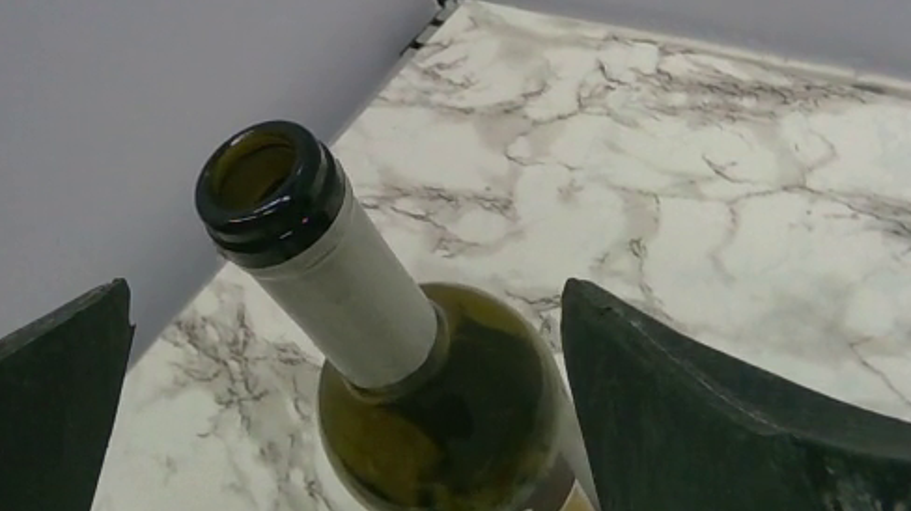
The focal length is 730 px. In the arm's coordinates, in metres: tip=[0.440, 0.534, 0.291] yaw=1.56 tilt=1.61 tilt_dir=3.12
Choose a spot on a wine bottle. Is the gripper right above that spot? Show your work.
Wine bottle: at (450, 435)
Going straight down, the gripper lands at: (343, 302)
Gap right in the image ≈ 0.004 m
Gap up in the image ≈ -0.002 m
Image right, in the arm's axes = (cos(yaw), sin(yaw)) = (cos(1.56), sin(1.56)) = (0.011, 1.000)
Image up, in the arm's axes = (-sin(yaw), cos(yaw)) = (-1.000, 0.011)
Move = gap right × image right + gap up × image up = 0.004 × (0.011, 1.000) + (-0.002) × (-1.000, 0.011) = (0.002, 0.004) m
Target = tip + move = (0.440, 0.534) + (0.002, 0.004) = (0.442, 0.538) m
Length of the move = √(0.002² + 0.004²) = 0.004 m
Lined up (within 0.02 m)? 0.004 < 0.02, so yes
